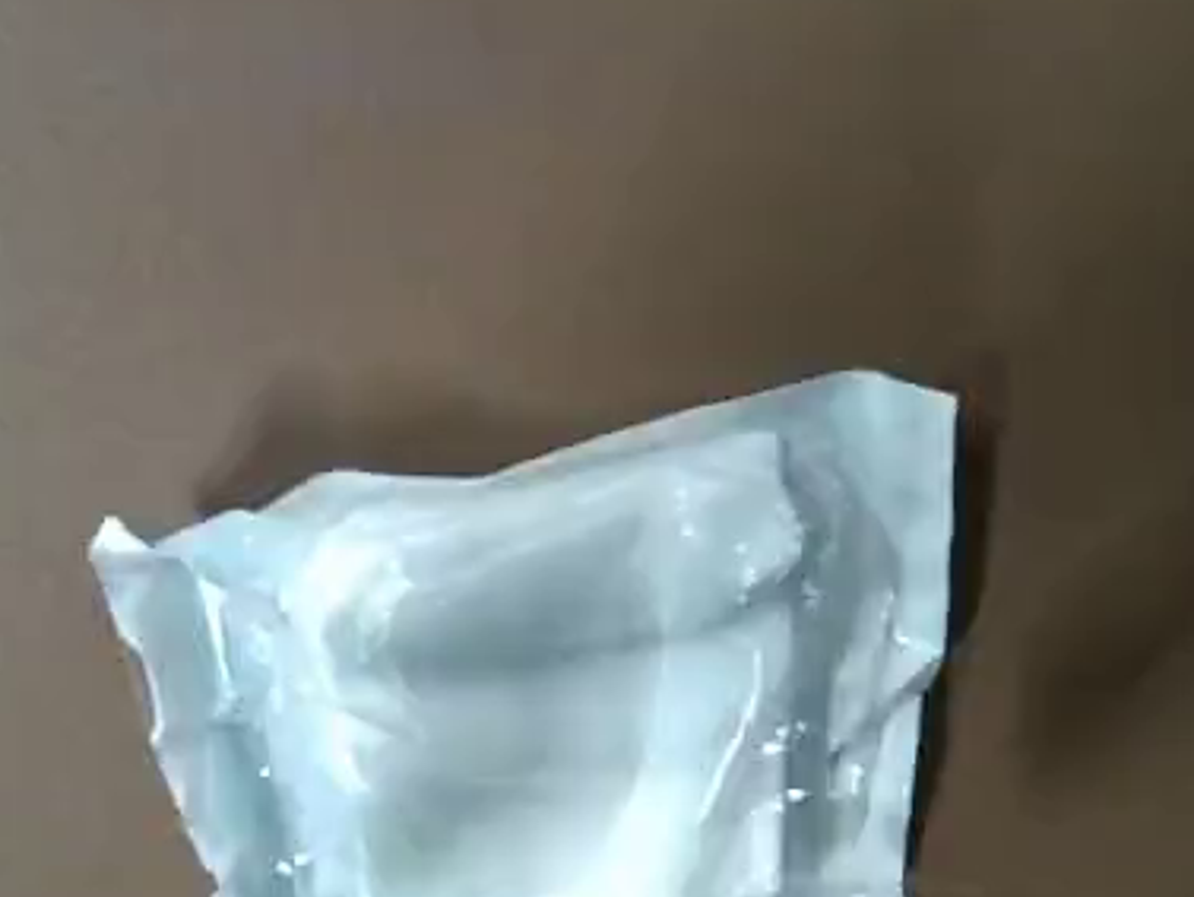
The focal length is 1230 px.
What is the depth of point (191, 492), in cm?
15.6
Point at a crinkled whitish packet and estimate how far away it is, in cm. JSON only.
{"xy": [539, 702], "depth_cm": 16.7}
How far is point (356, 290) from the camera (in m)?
0.145
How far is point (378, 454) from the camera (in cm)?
15.6
